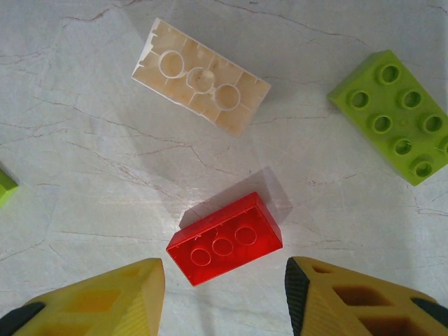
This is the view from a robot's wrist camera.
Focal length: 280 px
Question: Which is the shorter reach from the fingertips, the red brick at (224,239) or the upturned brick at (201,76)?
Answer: The red brick

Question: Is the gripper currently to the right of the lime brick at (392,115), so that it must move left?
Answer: No

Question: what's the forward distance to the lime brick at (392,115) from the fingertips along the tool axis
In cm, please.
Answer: 6.3 centimetres

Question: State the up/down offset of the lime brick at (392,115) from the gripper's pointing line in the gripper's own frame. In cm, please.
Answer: Up by 3.7 centimetres

